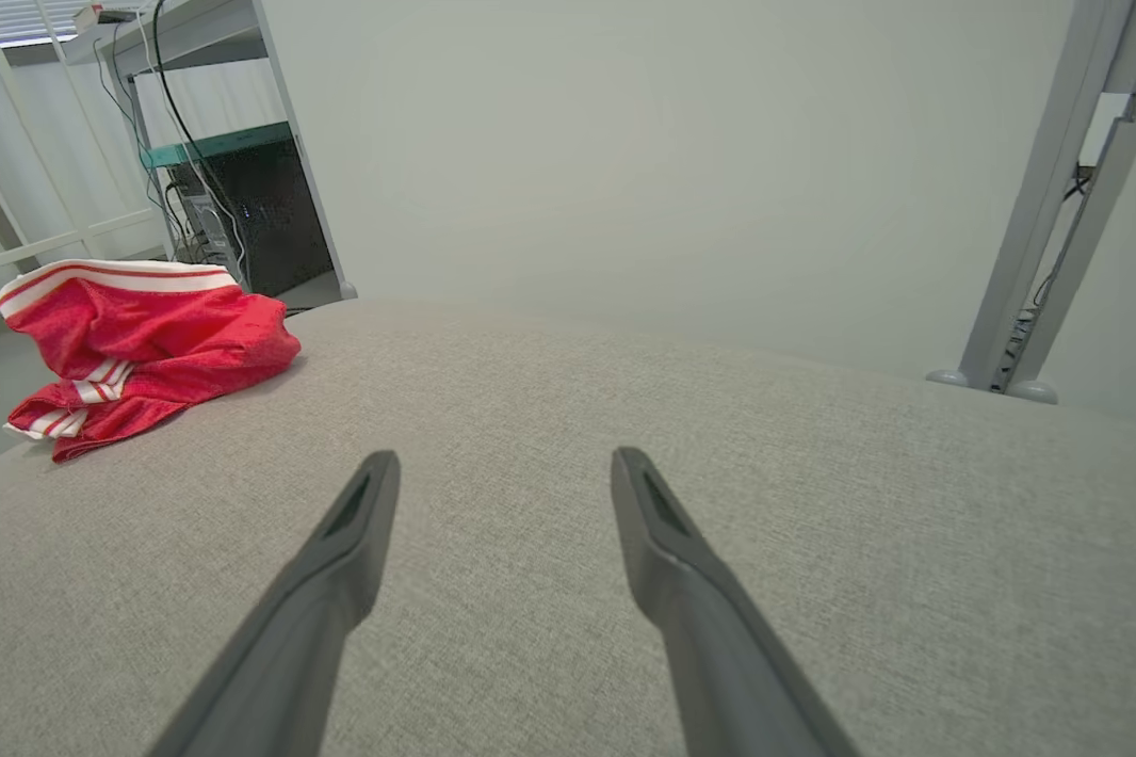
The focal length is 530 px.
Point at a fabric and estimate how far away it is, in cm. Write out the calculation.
Pixel: (149, 328)
Opposite edges: (106, 261), (164, 419)
Apparent span = √((164 - 106)² + (419 - 261)²) = 168 px
Real span ≈ 11.4 cm
Depth = focal length × real span / apparent span = 530 × 11.4 / 168 = 36.0 cm
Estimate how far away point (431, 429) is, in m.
0.309
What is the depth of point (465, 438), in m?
0.294
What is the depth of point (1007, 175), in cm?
42.3
